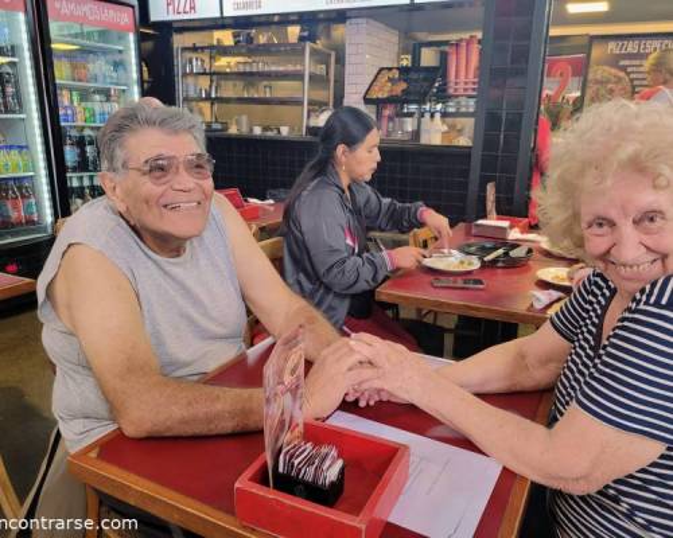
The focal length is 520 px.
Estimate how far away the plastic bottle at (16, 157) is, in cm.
428.1
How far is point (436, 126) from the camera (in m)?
4.988
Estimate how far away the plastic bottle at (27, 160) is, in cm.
438.3
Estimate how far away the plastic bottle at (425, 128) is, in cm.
503.9
